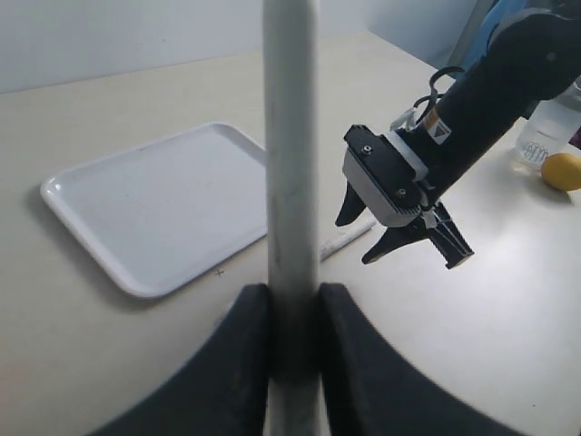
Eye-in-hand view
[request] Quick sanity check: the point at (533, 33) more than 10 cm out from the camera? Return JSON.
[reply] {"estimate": true}
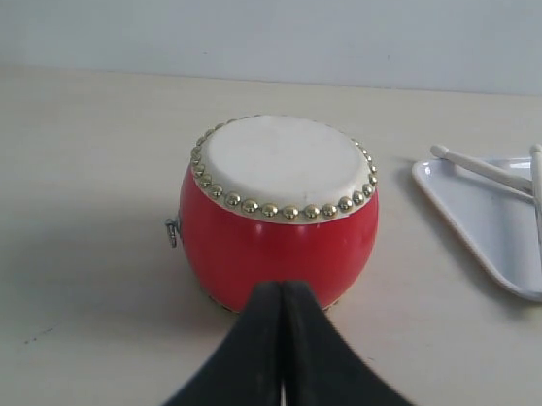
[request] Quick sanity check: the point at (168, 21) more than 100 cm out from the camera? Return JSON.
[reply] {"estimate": false}
